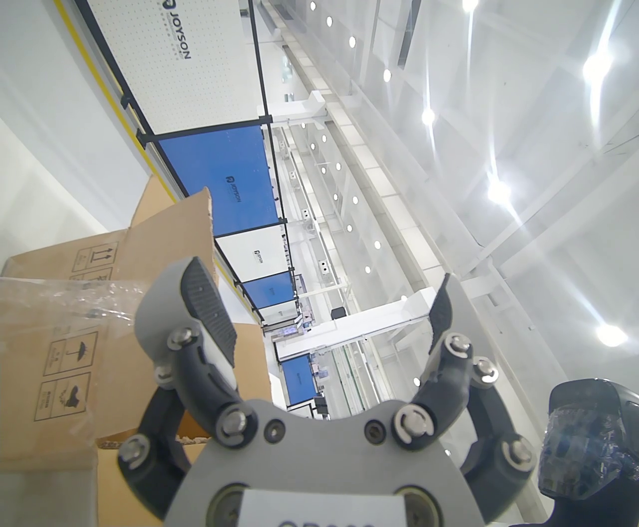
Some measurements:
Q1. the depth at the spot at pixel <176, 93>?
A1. Approx. 1836 millimeters.

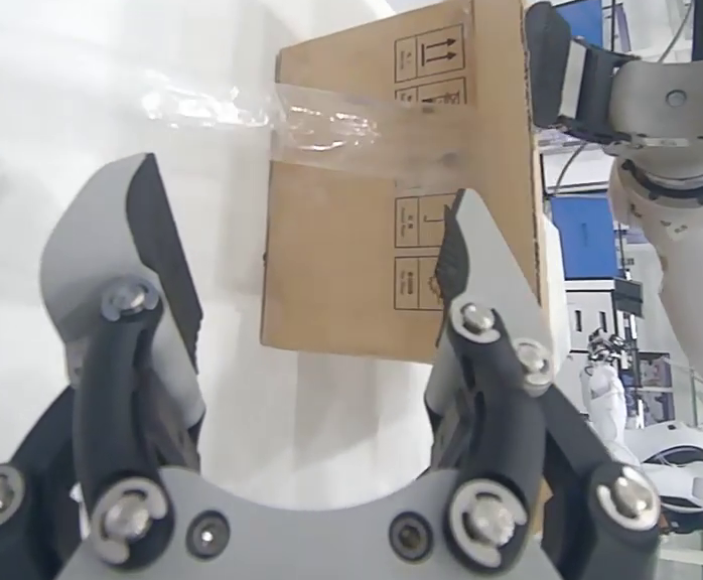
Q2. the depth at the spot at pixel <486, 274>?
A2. Approx. 105 millimeters.

